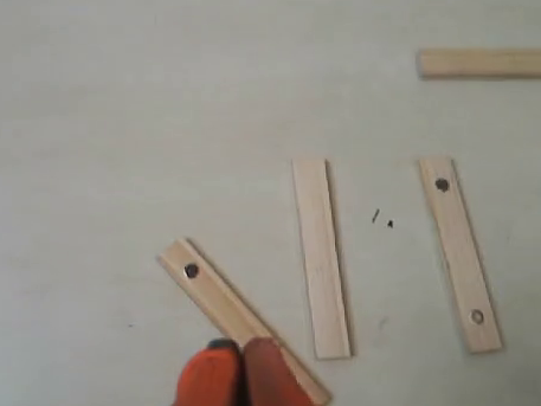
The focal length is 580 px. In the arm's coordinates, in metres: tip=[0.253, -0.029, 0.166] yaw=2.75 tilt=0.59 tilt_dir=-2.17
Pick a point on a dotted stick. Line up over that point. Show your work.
Dotted stick: at (461, 253)
Where the gripper would land: (191, 365)
Offset right in the picture ≈ 0.145 m
Offset up in the picture ≈ 0.059 m
Picture right, in the arm's axes = (cos(yaw), sin(yaw)) = (cos(2.75), sin(2.75)) = (-0.924, 0.382)
Picture up, in the arm's axes = (-sin(yaw), cos(yaw)) = (-0.382, -0.924)
Move = offset right * picture right + offset up * picture up = 0.145 * (-0.924, 0.382) + 0.059 * (-0.382, -0.924) = (-0.157, 0.001) m
New position = tip + move = (0.253, -0.029) + (-0.157, 0.001) = (0.096, -0.028) m
Length of the move = sqrt((-0.157)^2 + 0.001^2) = 0.157 m
Lined up before moving (within 0.02 m)? 0.157 >= 0.02, so no
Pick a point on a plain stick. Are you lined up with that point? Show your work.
Plain stick: at (321, 258)
Where the gripper would land: (191, 365)
Offset right in the picture ≈ 0.068 m
Offset up in the picture ≈ 0.055 m
Picture right, in the arm's axes = (cos(yaw), sin(yaw)) = (cos(2.75), sin(2.75)) = (-0.924, 0.382)
Picture up, in the arm's axes = (-sin(yaw), cos(yaw)) = (-0.382, -0.924)
Move = offset right * picture right + offset up * picture up = 0.068 * (-0.924, 0.382) + 0.055 * (-0.382, -0.924) = (-0.084, -0.025) m
New position = tip + move = (0.253, -0.029) + (-0.084, -0.025) = (0.169, -0.054) m
Length of the move = sqrt((-0.084)^2 + (-0.025)^2) = 0.088 m
Lined up (within 0.02 m)? 0.088 >= 0.02, so no
